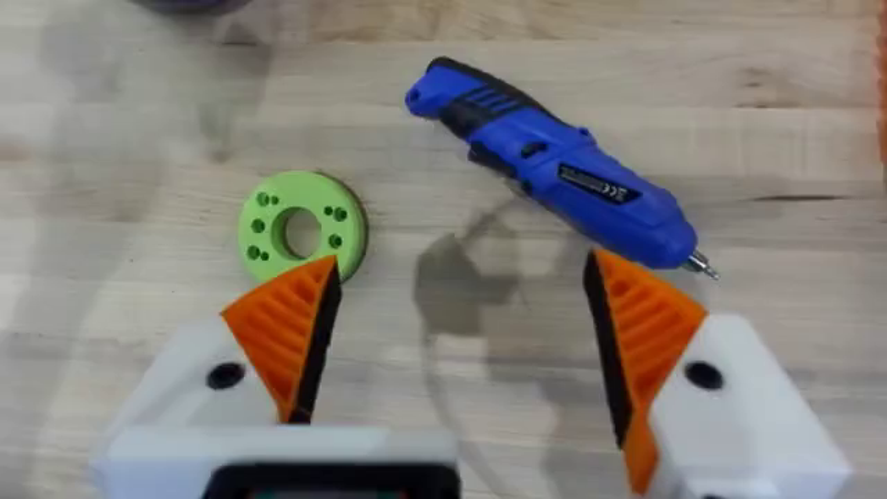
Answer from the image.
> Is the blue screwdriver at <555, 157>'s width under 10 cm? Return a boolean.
true
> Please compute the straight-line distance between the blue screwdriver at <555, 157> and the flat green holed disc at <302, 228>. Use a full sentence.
Measured point to point, the blue screwdriver at <555, 157> and the flat green holed disc at <302, 228> are 18.9 cm apart.
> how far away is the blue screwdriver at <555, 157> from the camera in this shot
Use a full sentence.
The blue screwdriver at <555, 157> has a depth from the camera of 31.0 cm.
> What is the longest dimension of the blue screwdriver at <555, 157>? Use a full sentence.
The longest measurement of the blue screwdriver at <555, 157> is around 22.4 cm.
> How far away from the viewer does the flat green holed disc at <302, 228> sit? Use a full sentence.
The flat green holed disc at <302, 228> sits 37.4 cm from the camera.
